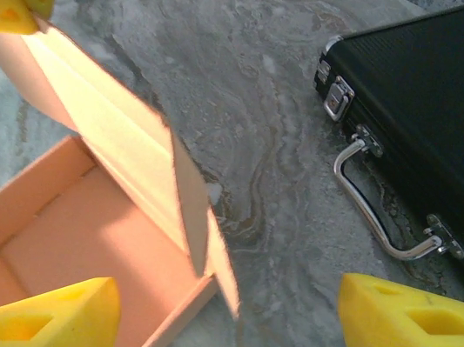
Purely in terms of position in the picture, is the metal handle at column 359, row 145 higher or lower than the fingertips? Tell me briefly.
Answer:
The metal handle at column 359, row 145 is higher in the picture.
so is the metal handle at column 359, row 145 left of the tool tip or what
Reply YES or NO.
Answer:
NO
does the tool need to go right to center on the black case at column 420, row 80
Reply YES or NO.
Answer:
YES
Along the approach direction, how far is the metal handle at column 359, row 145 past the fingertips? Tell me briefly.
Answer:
About 20cm, forward only.
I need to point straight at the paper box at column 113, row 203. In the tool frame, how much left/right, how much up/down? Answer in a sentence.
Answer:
Shift 9cm left and 7cm down.
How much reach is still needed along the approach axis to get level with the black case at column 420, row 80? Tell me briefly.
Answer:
22cm in the pointing direction.
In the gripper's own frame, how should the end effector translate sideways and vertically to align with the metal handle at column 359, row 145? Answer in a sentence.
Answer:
Move the gripper 11cm right and 4cm down.
